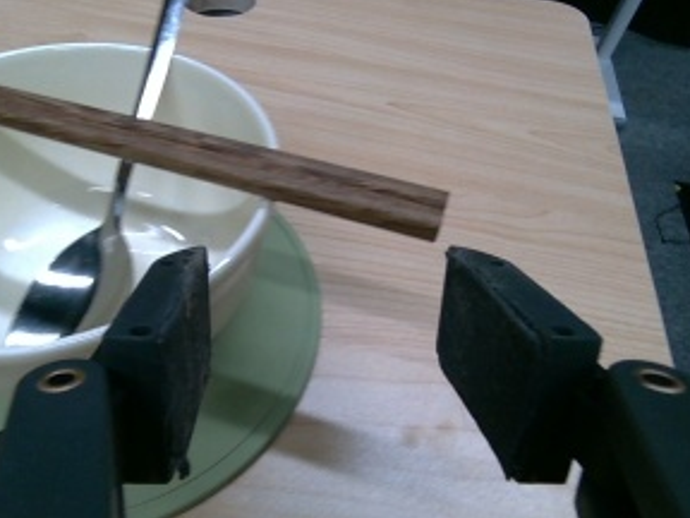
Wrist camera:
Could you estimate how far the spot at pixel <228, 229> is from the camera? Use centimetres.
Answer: 17.6 cm
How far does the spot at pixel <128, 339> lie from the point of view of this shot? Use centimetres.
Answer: 6.8 cm
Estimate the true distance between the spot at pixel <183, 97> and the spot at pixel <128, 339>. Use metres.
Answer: 0.126 m
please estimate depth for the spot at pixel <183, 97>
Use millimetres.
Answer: 172 mm
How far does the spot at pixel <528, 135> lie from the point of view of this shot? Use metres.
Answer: 0.286 m
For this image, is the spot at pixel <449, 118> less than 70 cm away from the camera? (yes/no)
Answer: yes
